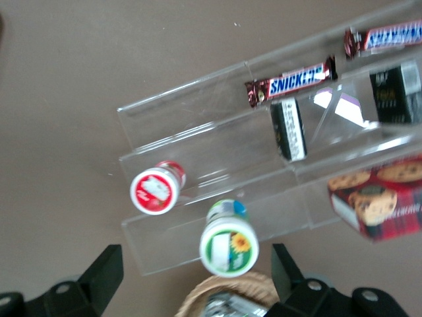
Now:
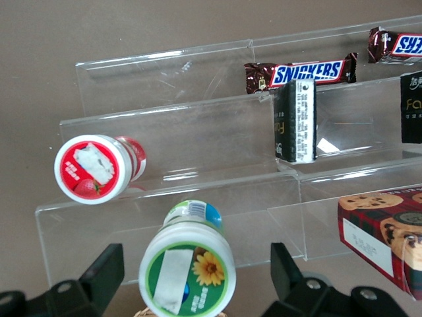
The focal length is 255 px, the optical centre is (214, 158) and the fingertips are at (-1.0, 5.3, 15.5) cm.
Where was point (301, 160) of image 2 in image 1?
[296, 158]
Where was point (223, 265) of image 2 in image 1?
[248, 239]
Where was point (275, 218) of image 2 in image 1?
[284, 201]
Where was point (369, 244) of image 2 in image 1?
[346, 211]
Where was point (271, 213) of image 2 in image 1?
[281, 198]
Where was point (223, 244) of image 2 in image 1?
[248, 226]
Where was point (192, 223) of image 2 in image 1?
[226, 217]
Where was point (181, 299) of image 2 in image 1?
[227, 262]
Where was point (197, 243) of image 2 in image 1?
[230, 229]
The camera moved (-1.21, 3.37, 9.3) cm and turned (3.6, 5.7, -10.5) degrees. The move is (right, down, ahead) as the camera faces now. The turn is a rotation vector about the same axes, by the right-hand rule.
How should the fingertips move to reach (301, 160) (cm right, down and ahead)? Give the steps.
In image 1: (296, 158)
Lens distortion: small
Without the rotation = (296, 158) rotated by (-3.6, -5.7, 10.5) degrees = (266, 186)
Disparity in x = 266 - 301 = -35 px
Pixels from centre = 266 - 214 = 52 px
Depth = (focal length * move right - pixels from centre * move ahead) / disparity = (255 * (-1.21) - 52 * 9.3) / (-35) = (-308.55 - 483.6) / (-35) = -792.15 / (-35) = 22.6 cm
Right of the camera = (x - centre x) * depth / focal length = (301 - 214) * 22.6 / 255 = 7.7 cm
Down from the camera = (y - centre y) * depth / focal length = (160 - 158) * 22.6 / 255 = 0.2 cm
Offset = (right, down, depth) - fingertips = (7.7, 0.2, 22.6) - (-1.0, 5.3, 15.5) = (8.7, -5.1, 7.1) cm
Between the fingers? no
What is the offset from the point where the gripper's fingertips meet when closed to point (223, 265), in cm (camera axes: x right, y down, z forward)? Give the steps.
In image 1: (248, 239)
Lens distortion: small
Without the rotation = (248, 239) rotated by (-3.6, -5.7, 10.5) degrees = (206, 259)
Disparity in x = 206 - 223 = -17 px
Pixels from centre = 206 - 214 = -8 px
Depth = (focal length * move right - pixels from centre * move ahead) / disparity = (255 * (-1.21) - (-8) * 9.3) / (-17) = (-308.55 - (-74.4)) / (-17) = -234.15 / (-17) = 13.8 cm
Right of the camera = (x - centre x) * depth / focal length = (223 - 214) * 13.8 / 255 = 0.5 cm
Down from the camera = (y - centre y) * depth / focal length = (265 - 158) * 13.8 / 255 = 5.8 cm
Offset = (right, down, depth) - fingertips = (0.5, 5.8, 13.8) - (-1.0, 5.3, 15.5) = (1.5, 0.5, -1.7) cm
Between the fingers? yes
